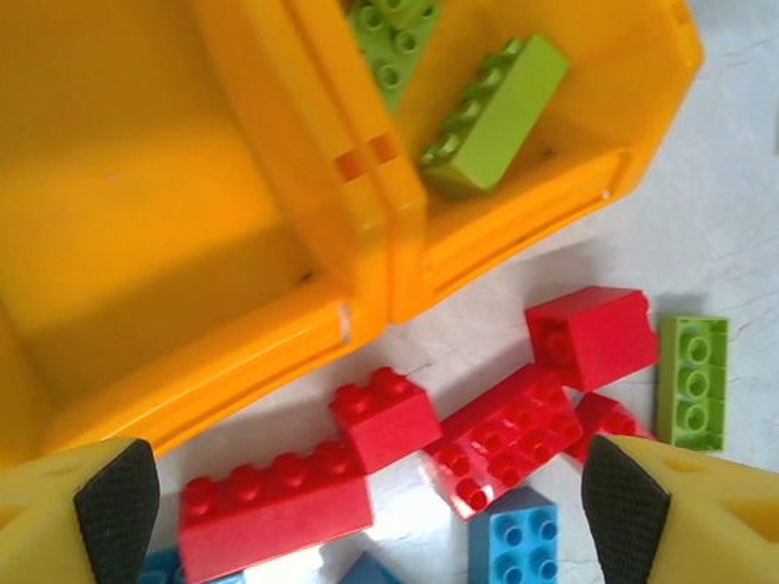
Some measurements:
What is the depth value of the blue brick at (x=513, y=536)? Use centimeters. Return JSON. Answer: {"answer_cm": 22.6}
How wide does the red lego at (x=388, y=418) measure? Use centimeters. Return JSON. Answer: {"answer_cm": 3.3}
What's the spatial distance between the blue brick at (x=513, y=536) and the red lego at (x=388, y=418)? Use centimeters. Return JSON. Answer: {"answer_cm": 8.1}
